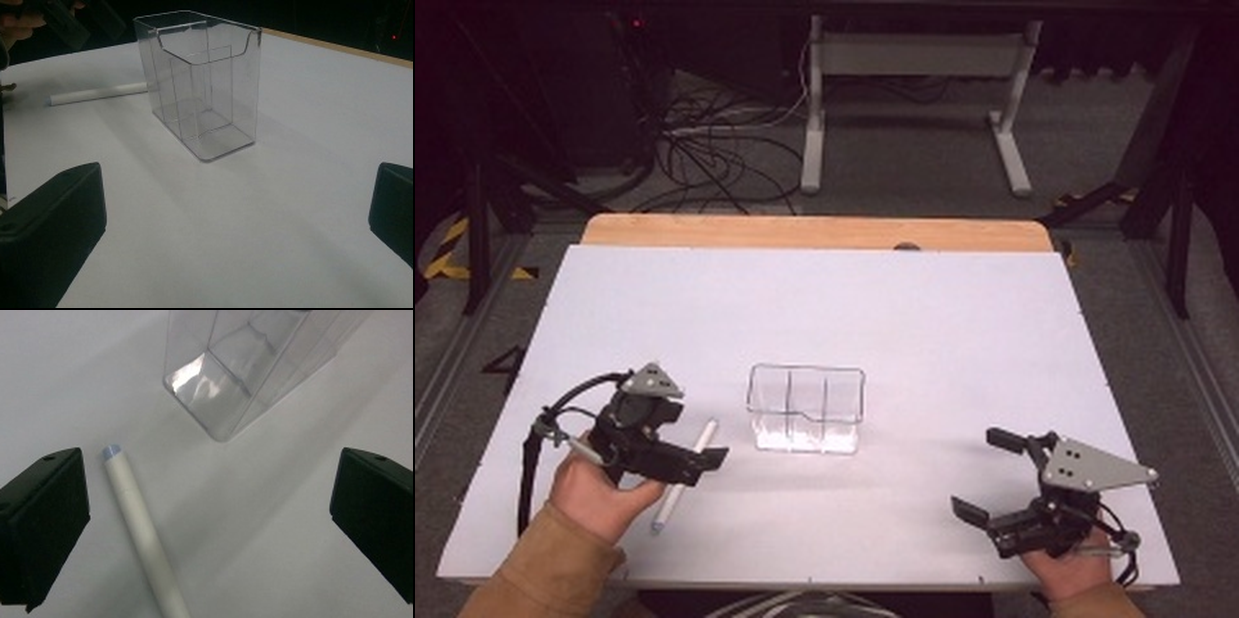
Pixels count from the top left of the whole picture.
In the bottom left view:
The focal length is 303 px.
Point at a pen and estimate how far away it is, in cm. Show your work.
Location: (142, 534)
Opposite edges: (136, 551), (159, 542)
Span in pixels = √((159 - 136)² + (551 - 542)²) = 25 px
Actual span ≈ 1.3 cm
Depth = focal length × actual span / span in pixels = 303 × 1.3 / 25 = 15.8 cm
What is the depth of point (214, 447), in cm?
19.0
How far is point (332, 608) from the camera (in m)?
0.166
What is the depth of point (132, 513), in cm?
16.0
